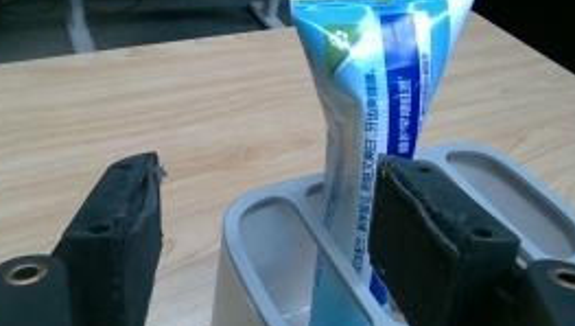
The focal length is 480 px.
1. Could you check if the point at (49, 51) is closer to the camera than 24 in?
no
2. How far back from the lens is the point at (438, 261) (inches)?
approx. 3.1 in
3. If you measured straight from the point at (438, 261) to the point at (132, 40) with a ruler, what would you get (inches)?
approx. 67.3 in
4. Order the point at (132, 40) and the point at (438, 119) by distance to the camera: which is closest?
the point at (438, 119)
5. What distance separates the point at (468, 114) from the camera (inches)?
approx. 18.7 in
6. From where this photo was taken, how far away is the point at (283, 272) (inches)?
approx. 8.9 in
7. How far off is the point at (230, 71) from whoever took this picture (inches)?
approx. 17.9 in
